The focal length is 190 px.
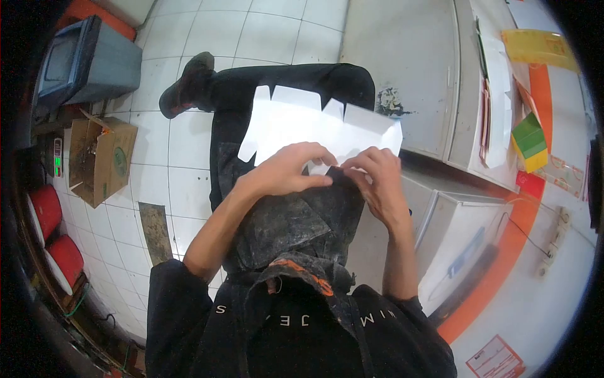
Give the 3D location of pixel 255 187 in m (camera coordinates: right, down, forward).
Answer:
(-0.080, 0.006, 0.294)

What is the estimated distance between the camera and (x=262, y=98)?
364 millimetres

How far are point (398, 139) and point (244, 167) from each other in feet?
1.080

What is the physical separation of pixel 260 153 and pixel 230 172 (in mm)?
73

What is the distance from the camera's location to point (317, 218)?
1.159 feet

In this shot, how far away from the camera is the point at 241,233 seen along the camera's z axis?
353 mm

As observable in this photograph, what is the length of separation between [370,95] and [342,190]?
20.9 centimetres

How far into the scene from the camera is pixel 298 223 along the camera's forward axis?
0.340 m

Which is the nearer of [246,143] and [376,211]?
[376,211]

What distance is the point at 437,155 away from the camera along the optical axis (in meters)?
0.346

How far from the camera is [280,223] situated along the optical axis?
1.076 ft

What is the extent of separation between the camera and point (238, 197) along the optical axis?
0.942 feet

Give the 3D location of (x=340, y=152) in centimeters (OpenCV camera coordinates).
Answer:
(6.8, -6.4, 38.4)

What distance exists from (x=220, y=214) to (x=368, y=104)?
0.349 metres

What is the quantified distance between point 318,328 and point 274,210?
0.210 meters

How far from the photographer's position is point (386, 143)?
37.2cm

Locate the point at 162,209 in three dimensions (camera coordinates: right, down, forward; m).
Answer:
(-0.885, 0.155, 0.934)

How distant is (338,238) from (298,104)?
0.926ft

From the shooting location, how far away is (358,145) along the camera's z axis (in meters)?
0.377
